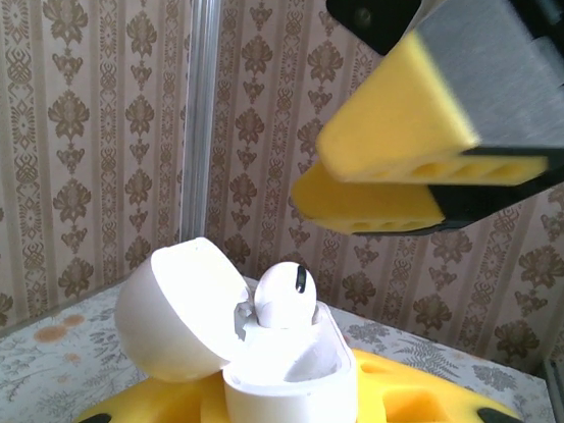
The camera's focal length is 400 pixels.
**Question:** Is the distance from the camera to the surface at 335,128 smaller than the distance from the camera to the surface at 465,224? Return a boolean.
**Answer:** True

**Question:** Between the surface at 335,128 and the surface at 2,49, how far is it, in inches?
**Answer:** In the real scene, the surface at 2,49 and the surface at 335,128 are separated by 22.3 inches, point to point.

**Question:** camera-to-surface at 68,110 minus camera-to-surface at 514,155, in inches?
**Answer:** Subtracting the depth of the surface at 514,155 from that of the surface at 68,110 gives 19.7 inches.

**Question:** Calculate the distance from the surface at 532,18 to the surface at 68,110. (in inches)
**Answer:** Straight-line distance, the surface at 532,18 to the surface at 68,110: 24.7 inches.

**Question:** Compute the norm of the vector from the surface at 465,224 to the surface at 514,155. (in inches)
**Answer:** The vector from the surface at 465,224 to the surface at 514,155 has a length of 2.9 inches.

